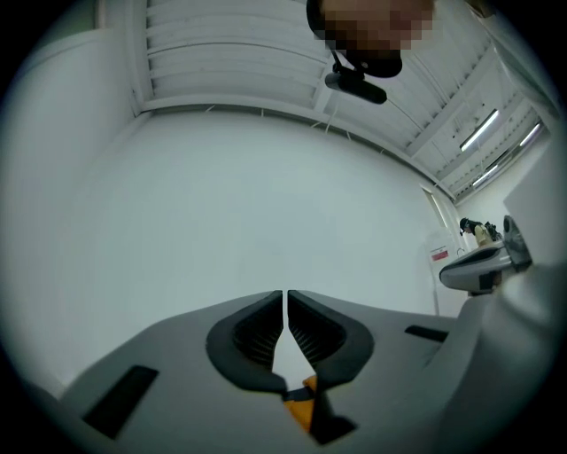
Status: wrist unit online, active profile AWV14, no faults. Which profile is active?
The active profile is AWV14.
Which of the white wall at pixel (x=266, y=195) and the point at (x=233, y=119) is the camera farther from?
The point at (x=233, y=119).
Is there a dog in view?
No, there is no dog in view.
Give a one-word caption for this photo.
Gripper
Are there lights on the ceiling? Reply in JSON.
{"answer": "yes"}
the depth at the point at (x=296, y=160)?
About 90.9cm.
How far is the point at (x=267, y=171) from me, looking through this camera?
About 78.5cm.
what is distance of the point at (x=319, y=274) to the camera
About 58.6cm.
